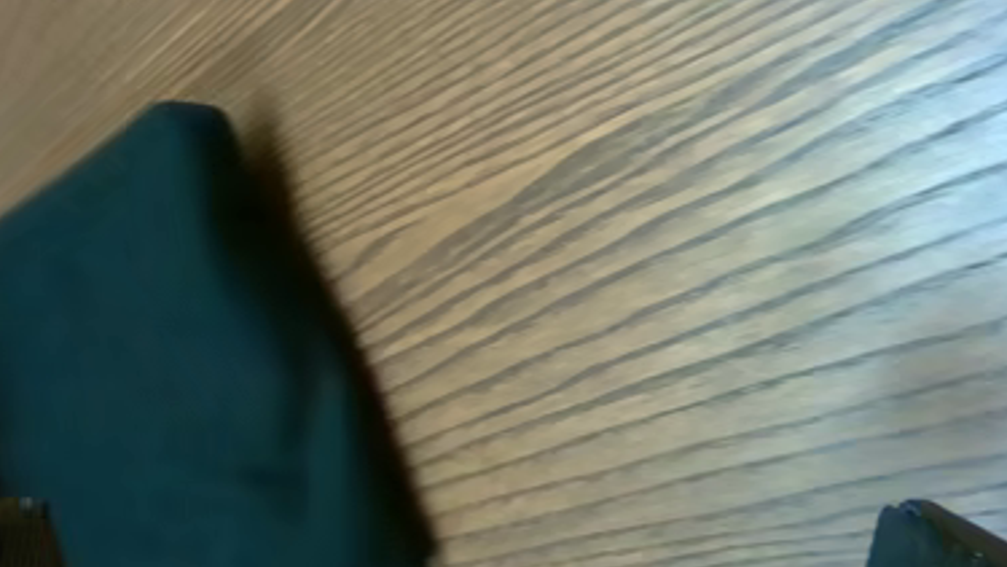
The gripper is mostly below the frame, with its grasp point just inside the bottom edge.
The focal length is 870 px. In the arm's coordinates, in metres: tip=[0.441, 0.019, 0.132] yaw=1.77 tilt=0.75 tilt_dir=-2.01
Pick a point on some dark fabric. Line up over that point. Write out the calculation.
Dark fabric: at (103, 366)
Going straight down, the gripper lands at: (817, 366)
Error right in the image ≈ -0.247 m
Error up in the image ≈ -0.022 m
Image right, in the arm's axes = (cos(yaw), sin(yaw)) = (cos(1.77), sin(1.77)) = (-0.198, 0.980)
Image up, in the arm's axes = (-sin(yaw), cos(yaw)) = (-0.980, -0.198)
Move = error right × image right + error up × image up = -0.247 × (-0.198, 0.980) + (-0.022) × (-0.980, -0.198) = (0.070, -0.238) m
Goal = tip + move = (0.441, 0.019) + (0.070, -0.238) = (0.511, -0.219) m
Length of the move = √(0.070² + (-0.238)²) = 0.248 m
Lined up to begin with (within 0.02 m)? 0.248 ≥ 0.02, so no
